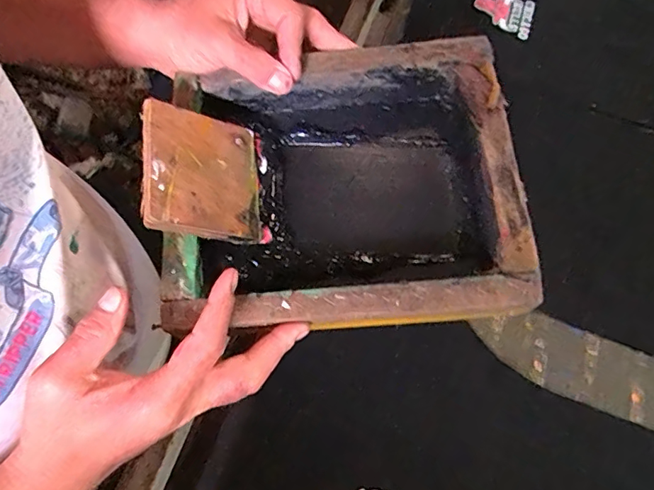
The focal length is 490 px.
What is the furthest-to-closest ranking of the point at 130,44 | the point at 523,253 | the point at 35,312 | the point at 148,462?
the point at 148,462
the point at 130,44
the point at 523,253
the point at 35,312

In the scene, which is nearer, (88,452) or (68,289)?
(88,452)

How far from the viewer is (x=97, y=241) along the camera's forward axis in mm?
374

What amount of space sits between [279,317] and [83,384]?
0.131m

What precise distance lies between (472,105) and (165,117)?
0.793 feet

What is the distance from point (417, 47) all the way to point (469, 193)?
0.130 metres

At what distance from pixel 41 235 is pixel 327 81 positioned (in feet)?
0.828

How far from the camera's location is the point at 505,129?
1.258ft

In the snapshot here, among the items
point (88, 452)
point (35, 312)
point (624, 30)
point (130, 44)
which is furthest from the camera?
point (624, 30)

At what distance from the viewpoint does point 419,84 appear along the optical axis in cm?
42.7

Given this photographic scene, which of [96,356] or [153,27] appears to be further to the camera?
[153,27]

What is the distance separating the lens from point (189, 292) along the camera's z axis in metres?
0.355

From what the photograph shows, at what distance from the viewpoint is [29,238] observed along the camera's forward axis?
31.4 centimetres

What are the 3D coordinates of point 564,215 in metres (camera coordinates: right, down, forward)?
(0.294, -0.037, 0.623)

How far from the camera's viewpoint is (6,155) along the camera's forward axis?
291mm

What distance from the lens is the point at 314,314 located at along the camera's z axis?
349 mm

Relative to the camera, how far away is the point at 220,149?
39.0 cm

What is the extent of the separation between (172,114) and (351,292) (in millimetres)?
189

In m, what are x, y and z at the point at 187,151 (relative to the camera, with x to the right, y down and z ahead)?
(-0.106, -0.071, 0.371)

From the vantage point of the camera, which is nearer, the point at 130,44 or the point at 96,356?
the point at 96,356

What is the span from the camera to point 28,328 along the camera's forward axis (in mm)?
308

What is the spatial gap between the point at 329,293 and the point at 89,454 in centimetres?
17.9

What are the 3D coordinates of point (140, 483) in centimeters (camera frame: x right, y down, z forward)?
(-16.7, 21.4, 43.6)
